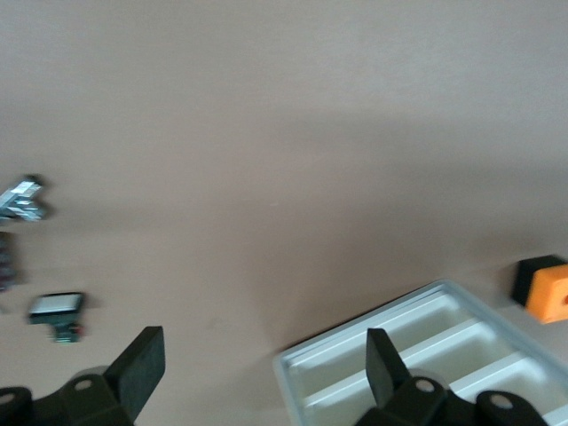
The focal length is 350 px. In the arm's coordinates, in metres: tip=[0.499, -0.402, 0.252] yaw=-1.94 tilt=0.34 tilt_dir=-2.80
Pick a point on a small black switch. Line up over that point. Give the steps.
Small black switch: at (54, 307)
Where the gripper would land: (227, 198)
Error right in the image ≈ -0.200 m
Error up in the image ≈ -0.104 m
Image right, in the arm's axes = (cos(yaw), sin(yaw)) = (cos(-1.94), sin(-1.94)) = (-0.361, -0.933)
Image up, in the arm's axes = (-sin(yaw), cos(yaw)) = (0.933, -0.361)
Move = error right * image right + error up * image up = -0.200 * (-0.361, -0.933) + (-0.104) * (0.933, -0.361) = (-0.025, 0.224) m
Target = tip + move = (0.499, -0.402) + (-0.025, 0.224) = (0.474, -0.178) m
Length of the move = sqrt((-0.025)^2 + 0.224^2) = 0.225 m
Already lined up (within 0.02 m)? 0.225 >= 0.02, so no
